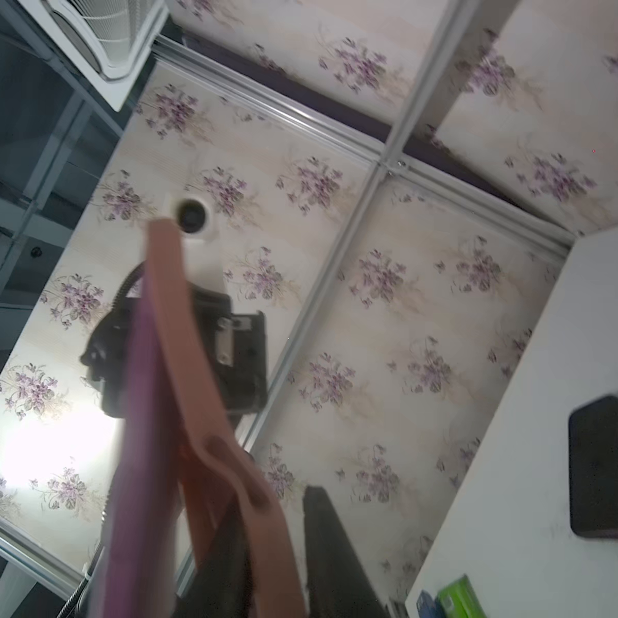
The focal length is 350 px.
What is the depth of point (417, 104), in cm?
52.3
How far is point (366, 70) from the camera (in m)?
0.627
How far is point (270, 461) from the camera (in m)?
0.727
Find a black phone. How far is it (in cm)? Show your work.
Position in the image: (606, 511)
Edge pixels: (588, 403), (609, 538)
Apparent size = √((609 - 588)² + (538 - 403)²) = 137 px
Actual size ≈ 14.8 cm
Depth = focal length × actual size / apparent size = 350 × 14.8 / 137 = 37.8 cm
